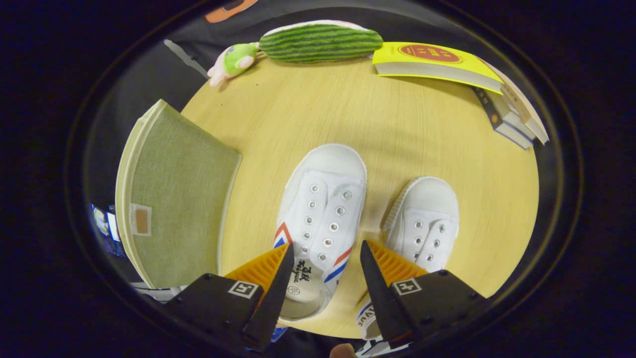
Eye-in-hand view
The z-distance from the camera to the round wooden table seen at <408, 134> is 203 mm.
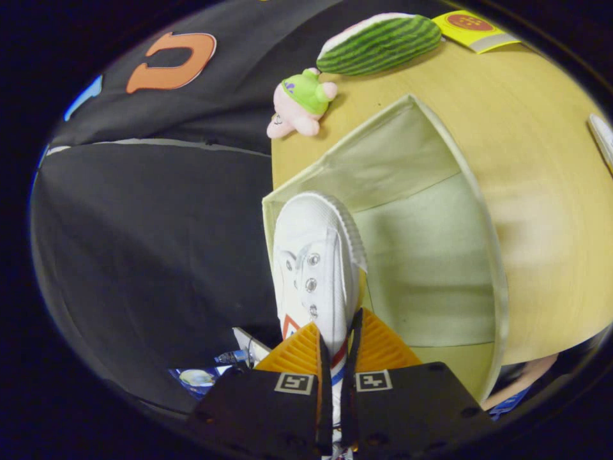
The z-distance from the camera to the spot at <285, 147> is 546 mm.
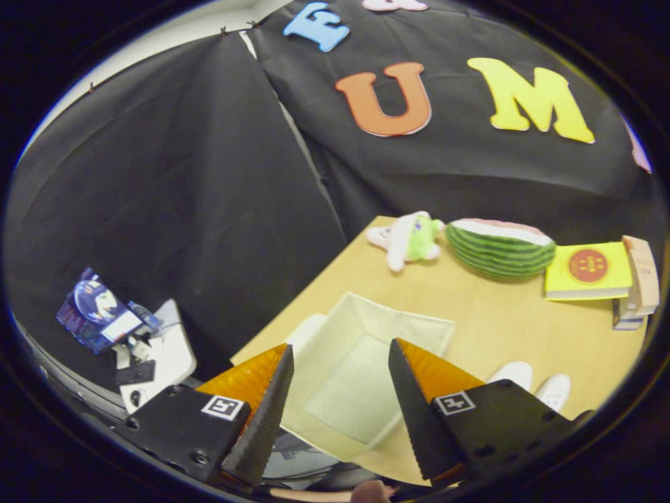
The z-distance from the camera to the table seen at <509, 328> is 342 mm.
